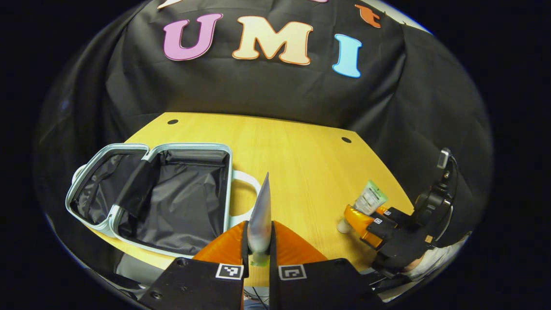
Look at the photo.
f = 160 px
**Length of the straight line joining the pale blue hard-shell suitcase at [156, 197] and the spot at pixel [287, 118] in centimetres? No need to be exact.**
It's about 71 cm.

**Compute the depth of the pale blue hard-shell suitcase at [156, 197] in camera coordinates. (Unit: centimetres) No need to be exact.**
It's roughly 27 cm from the lens.

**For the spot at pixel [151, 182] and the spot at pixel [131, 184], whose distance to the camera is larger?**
Looks like the spot at pixel [151, 182].

